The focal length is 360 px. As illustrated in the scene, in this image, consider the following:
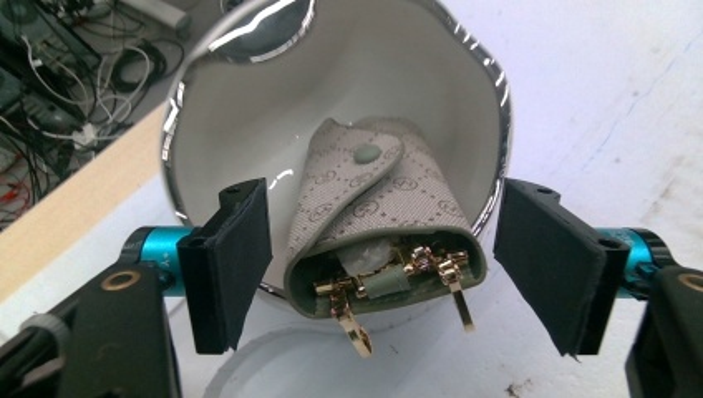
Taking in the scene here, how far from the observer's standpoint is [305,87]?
0.629 ft

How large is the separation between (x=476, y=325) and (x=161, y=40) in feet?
4.844

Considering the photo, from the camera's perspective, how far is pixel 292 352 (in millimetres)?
191

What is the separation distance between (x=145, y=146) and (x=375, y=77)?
0.208 m

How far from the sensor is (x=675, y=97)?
0.212 meters

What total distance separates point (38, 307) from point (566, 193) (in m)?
0.328

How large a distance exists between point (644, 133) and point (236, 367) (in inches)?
10.43

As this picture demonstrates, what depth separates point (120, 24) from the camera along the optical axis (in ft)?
4.441

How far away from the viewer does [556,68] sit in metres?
0.234

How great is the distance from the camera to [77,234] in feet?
0.867

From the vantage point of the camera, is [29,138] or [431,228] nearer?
[431,228]

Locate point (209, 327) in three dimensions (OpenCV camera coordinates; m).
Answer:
(-0.030, 0.027, 0.075)

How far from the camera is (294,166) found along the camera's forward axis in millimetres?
186

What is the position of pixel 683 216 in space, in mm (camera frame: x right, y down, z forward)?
(173, 9, 186)

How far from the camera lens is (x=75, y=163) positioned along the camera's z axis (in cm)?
116.3

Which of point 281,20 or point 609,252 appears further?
point 281,20

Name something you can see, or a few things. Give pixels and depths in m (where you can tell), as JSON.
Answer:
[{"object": "key pouch", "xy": [382, 216]}, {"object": "bowl", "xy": [249, 106], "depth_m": 0.170}]

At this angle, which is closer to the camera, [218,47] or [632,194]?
[218,47]
